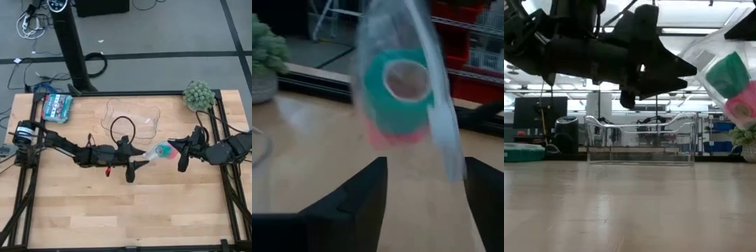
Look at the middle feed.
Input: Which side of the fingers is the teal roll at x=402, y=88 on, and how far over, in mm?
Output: Close to 11 millimeters left.
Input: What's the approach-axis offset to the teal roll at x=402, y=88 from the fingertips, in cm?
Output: Looks like 3.2 centimeters.
